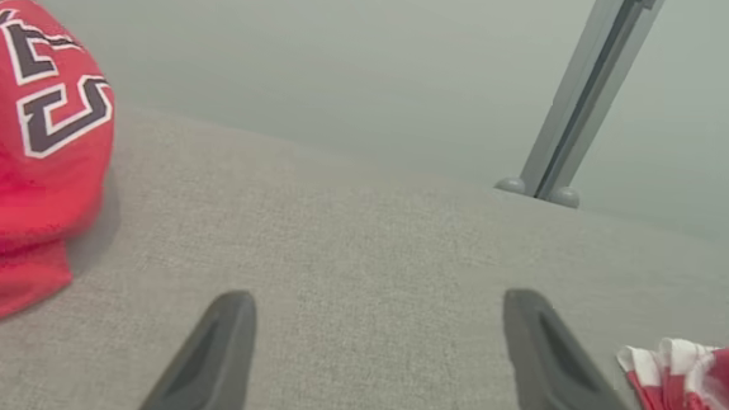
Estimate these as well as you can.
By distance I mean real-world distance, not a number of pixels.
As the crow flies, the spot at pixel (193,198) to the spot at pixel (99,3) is 17.8 inches.
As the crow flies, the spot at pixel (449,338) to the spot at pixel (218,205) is 5.6 inches.
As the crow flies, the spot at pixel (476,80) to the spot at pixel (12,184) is 21.9 inches.
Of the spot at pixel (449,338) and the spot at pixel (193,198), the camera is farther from the spot at pixel (193,198).
